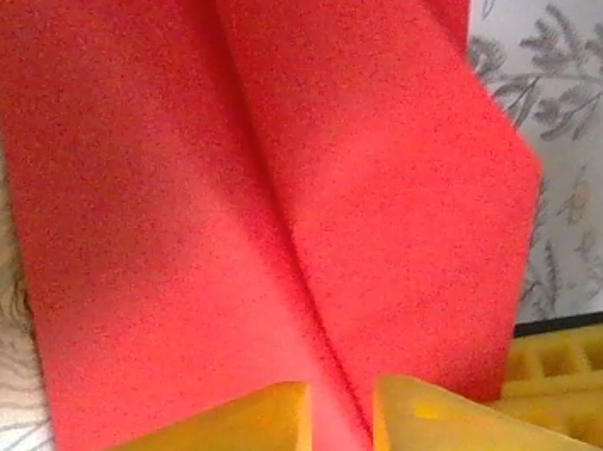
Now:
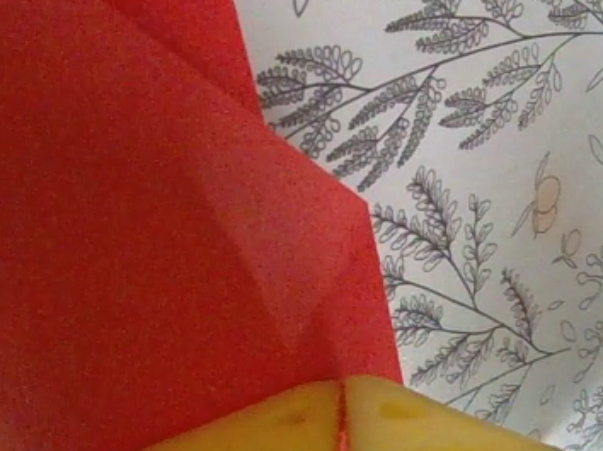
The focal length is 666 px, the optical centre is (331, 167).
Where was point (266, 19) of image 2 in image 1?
[470, 14]
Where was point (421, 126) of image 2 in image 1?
[524, 113]
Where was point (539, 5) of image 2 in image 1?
[596, 60]
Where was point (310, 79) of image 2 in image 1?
[481, 58]
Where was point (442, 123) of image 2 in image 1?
[535, 115]
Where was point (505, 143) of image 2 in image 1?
[564, 146]
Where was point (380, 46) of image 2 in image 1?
[516, 52]
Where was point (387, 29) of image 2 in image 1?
[521, 43]
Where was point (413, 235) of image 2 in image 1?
hidden
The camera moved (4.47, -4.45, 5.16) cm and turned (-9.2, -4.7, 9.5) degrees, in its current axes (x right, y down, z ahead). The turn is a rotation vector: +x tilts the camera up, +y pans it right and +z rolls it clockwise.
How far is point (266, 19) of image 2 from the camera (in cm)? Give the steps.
Match in image 1: (470, 14)
Lens distortion: small
With the camera's turn undone = (470, 14) rotated by (9.2, 4.7, -9.5) degrees = (499, -136)
Disparity in x = 499 − 266 = 233 px
Pixels from centre = 499 − 331 = 168 px
Depth = (focal length × move right − pixels from centre × move ahead) ÷ disparity = (666 × 4.47 − 168 × 5.16) ÷ 233 = (2977.02 − 866.88) ÷ 233 = 2110.14 ÷ 233 = 9.1 cm
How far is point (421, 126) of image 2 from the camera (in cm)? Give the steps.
Match in image 1: (524, 113)
Lens distortion: small
With the camera's turn undone = (524, 113) rotated by (9.2, 4.7, -9.5) degrees = (570, -38)
Disparity in y = -38 − 126 = -164 px
Pixels from centre = -38 − 167 = -205 px
Depth = (focal length × move down − pixels from centre × move ahead) ÷ disparity = (666 × (-4.45) − (-205) × 5.16) ÷ (-164) = (-2963.7 − (-1057.8)) ÷ (-164) = -1905.9 ÷ (-164) = 11.6 cm
